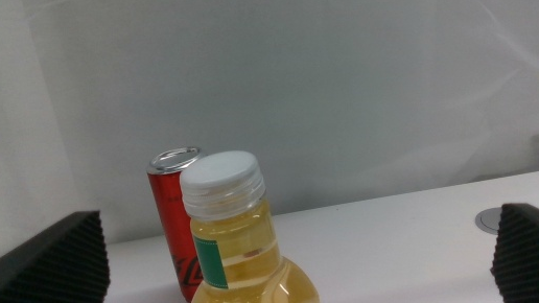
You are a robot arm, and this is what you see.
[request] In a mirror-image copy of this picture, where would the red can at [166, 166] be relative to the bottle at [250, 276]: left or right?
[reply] Right
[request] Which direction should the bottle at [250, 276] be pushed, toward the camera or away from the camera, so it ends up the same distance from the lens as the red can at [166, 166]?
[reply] Away from the camera
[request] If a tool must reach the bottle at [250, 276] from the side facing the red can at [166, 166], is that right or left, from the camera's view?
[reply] Left
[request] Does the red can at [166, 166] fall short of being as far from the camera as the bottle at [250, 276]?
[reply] No
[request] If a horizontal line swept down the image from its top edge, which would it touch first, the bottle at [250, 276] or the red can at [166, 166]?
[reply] The red can
